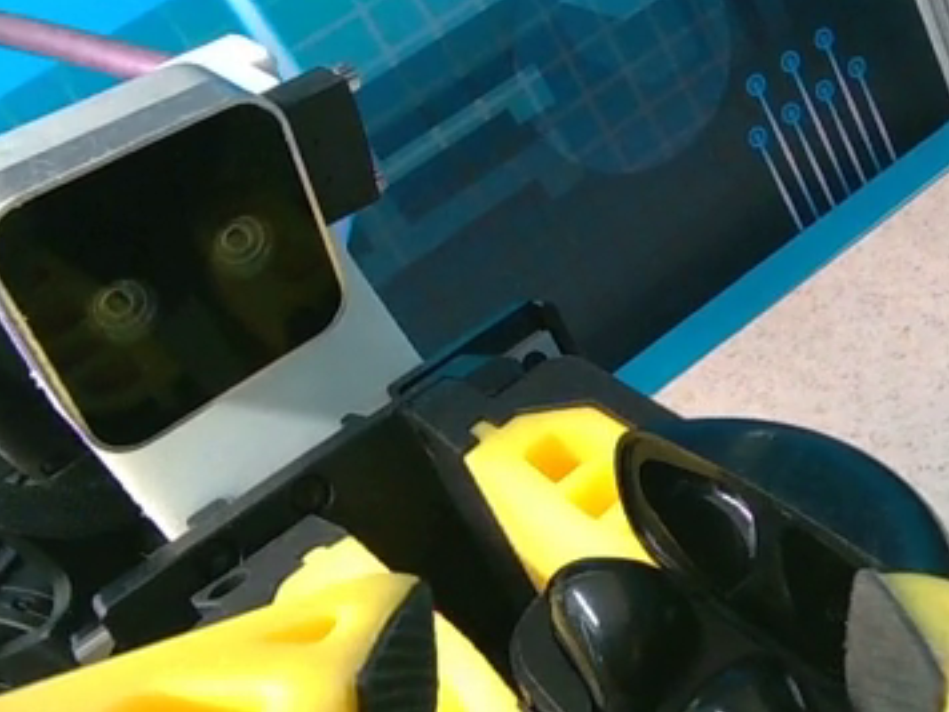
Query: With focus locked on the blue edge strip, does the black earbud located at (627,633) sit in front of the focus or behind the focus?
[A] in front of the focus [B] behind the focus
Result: [A]
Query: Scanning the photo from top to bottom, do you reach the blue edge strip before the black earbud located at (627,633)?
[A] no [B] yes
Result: [B]
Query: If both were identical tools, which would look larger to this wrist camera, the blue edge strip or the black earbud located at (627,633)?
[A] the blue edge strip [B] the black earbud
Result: [B]
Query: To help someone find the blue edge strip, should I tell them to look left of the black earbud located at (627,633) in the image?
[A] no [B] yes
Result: [A]
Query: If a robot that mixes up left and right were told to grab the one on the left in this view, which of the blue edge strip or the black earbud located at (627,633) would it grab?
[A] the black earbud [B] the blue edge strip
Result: [B]
